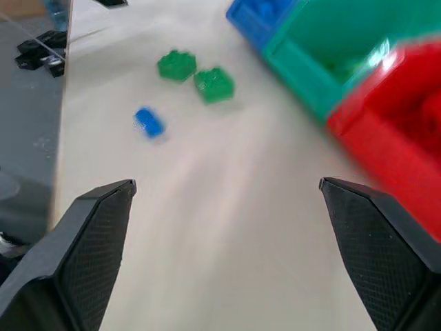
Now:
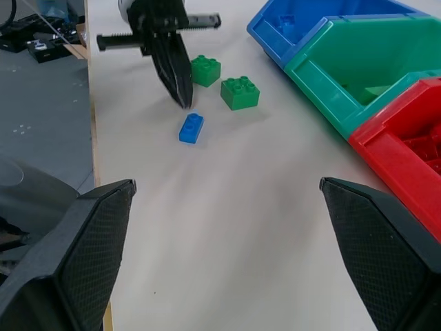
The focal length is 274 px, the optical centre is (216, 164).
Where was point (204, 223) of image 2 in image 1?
[165, 226]
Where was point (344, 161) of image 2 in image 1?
[325, 148]
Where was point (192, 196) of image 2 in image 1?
[155, 197]
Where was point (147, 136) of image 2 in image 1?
[115, 137]
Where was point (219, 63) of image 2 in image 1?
[193, 56]
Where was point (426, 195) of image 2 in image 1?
[411, 180]
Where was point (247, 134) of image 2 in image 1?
[220, 127]
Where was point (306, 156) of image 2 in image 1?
[283, 146]
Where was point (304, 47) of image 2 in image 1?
[280, 28]
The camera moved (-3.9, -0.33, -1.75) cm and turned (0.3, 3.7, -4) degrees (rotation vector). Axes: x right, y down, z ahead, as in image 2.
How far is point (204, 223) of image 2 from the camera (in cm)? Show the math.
Match in image 1: (165, 226)
Lens distortion: small
Without the rotation = (165, 226) rotated by (-0.3, -3.7, 4) degrees = (142, 224)
Disparity in x = 142 − 204 = -62 px
Pixels from centre = 142 − 216 = -74 px
Depth = (focal length × move right − pixels from centre × move ahead) ÷ disparity = (274 × (-3.9) − (-74) × (-1.75)) ÷ (-62) = (-1068.6 − 129.5) ÷ (-62) = -1198.1 ÷ (-62) = 19.3 cm
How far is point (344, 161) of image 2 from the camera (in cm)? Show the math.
Match in image 1: (325, 148)
Lens distortion: small
Without the rotation = (325, 148) rotated by (-0.3, -3.7, 4) degrees = (306, 157)
Disparity in x = 306 − 344 = -38 px
Pixels from centre = 306 − 216 = 90 px
Depth = (focal length × move right − pixels from centre × move ahead) ÷ disparity = (274 × (-3.9) − 90 × (-1.75)) ÷ (-38) = (-1068.6 − (-157.5)) ÷ (-38) = -911.1 ÷ (-38) = 24.0 cm
